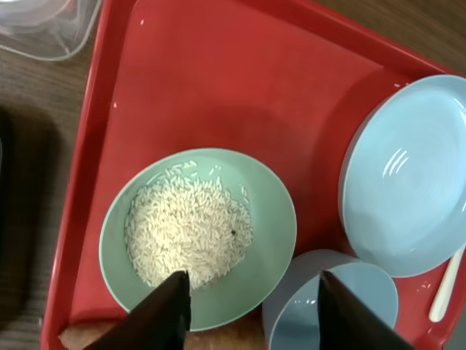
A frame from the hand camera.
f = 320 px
how far ahead of the gripper tips is the pale blue plate @ <422, 164> along its axis
(Unit: centimeters)
20.1 centimeters

side-to-side offset of the pale blue plate @ <422, 164> from fingertips
(Unit: centimeters)
right by 15.9 centimeters

